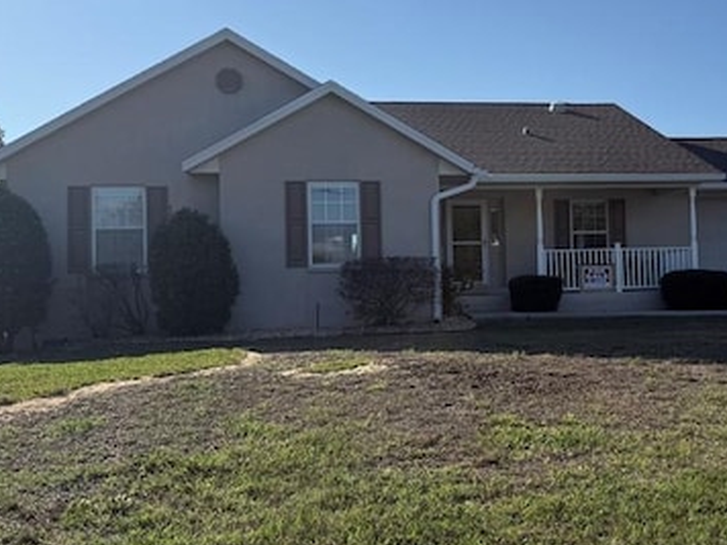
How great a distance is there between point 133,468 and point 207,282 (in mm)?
8101

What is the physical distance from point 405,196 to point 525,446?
9.16 meters

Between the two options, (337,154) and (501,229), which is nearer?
(337,154)

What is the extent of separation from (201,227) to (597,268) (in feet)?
26.8

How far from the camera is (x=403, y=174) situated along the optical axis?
14137 millimetres

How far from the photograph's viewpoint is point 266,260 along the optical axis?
1404cm

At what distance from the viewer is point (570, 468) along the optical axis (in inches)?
190

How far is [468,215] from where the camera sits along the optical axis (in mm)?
18113

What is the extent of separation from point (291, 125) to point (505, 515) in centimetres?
1069

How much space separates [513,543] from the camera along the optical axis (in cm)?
386

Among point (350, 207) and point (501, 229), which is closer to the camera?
point (350, 207)

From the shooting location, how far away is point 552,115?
2012 cm

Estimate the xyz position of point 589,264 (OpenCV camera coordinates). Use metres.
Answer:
(4.78, -0.17, 16.93)

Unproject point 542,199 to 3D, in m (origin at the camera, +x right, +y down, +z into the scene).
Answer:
(3.94, -1.62, 17.72)

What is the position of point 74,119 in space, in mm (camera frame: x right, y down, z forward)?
(-4895, -2646, 14818)

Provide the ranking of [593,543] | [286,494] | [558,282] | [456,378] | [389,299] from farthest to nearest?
[558,282], [389,299], [456,378], [286,494], [593,543]

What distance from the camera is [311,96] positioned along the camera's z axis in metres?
13.9

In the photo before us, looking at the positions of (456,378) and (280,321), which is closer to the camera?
(456,378)

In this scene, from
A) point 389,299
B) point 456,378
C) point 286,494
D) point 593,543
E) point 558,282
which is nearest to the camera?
point 593,543

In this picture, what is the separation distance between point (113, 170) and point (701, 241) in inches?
530

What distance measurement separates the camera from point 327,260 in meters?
14.1

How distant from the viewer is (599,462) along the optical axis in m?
4.92

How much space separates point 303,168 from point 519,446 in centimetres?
939
